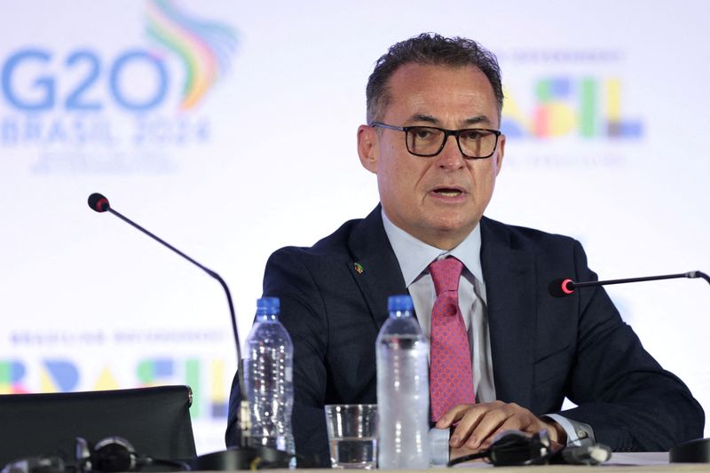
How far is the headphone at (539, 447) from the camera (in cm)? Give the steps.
Opposite edges: (452, 458), (611, 456)
Physical size across the line of sight ≈ 19.4 cm
Size in pixels = √((611 − 452)² + (458 − 456)²) = 159 px
Focal length ≈ 4800 px
Distance from the camera = focal length × physical size ÷ size in pixels = 4800 × 19.4 ÷ 159 = 585.7 cm
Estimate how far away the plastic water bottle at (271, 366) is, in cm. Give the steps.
Opposite edges: (266, 297), (270, 448)
Physical size across the line of sight ≈ 19.5 cm
Size in pixels = √((270 − 266)² + (448 − 297)²) = 151 px
Distance from the camera = focal length × physical size ÷ size in pixels = 4800 × 19.5 ÷ 151 = 619.9 cm
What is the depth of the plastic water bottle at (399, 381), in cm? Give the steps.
Opposite edges: (401, 295), (403, 469)
Physical size across the line of sight ≈ 21.6 cm
Size in pixels = √((403 − 401)² + (469 − 295)²) = 174 px
Distance from the camera = focal length × physical size ÷ size in pixels = 4800 × 21.6 ÷ 174 = 595.9 cm
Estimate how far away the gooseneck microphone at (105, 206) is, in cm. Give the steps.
Opposite edges: (89, 194), (241, 351)
Physical size across the line of sight ≈ 27.6 cm
Size in pixels = √((241 − 89)² + (351 − 194)²) = 219 px
Distance from the camera = focal length × physical size ÷ size in pixels = 4800 × 27.6 ÷ 219 = 604.9 cm
